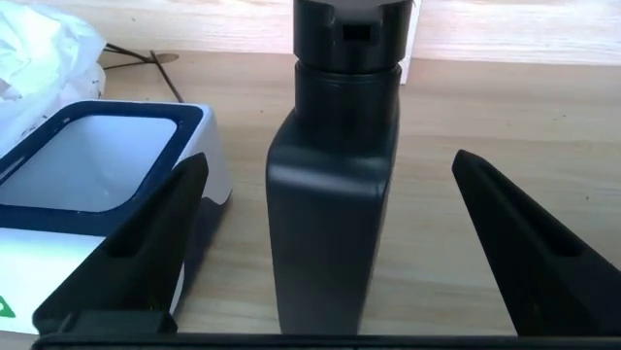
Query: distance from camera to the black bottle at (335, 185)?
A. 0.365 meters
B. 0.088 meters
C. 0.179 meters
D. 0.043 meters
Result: B
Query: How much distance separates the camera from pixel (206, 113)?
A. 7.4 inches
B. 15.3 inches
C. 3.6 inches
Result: A
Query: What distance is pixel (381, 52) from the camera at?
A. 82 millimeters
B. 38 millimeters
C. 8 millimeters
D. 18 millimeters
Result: A
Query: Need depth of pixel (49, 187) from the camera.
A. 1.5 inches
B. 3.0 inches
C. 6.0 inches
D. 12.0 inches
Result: C
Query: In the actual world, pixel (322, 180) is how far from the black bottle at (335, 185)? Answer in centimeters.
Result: 0.4 centimeters
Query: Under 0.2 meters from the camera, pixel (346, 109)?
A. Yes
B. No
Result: A
